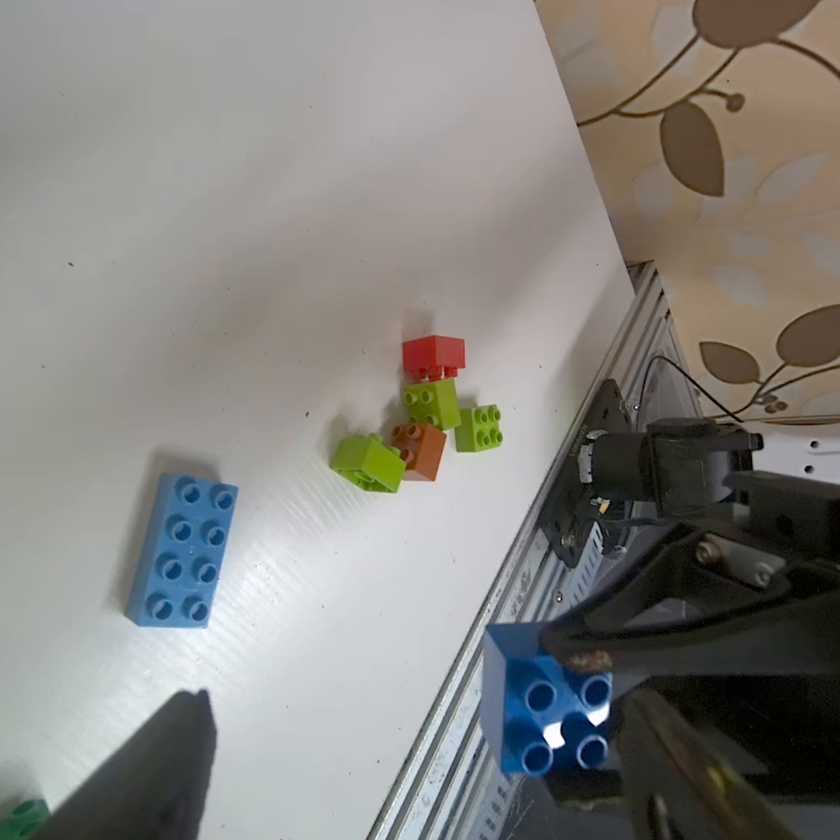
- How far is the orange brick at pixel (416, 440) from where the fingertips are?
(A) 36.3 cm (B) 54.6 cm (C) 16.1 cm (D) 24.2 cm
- D
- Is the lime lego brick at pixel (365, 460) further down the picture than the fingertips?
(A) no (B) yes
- A
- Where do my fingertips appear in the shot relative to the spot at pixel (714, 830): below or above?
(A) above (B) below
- A
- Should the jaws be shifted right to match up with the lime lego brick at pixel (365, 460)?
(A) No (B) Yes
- A
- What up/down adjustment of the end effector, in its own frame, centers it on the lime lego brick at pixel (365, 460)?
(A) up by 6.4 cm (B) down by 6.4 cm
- B
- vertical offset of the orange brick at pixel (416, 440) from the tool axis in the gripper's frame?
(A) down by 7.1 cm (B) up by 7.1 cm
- A
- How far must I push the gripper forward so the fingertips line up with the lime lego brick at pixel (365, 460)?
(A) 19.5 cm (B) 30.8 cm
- A
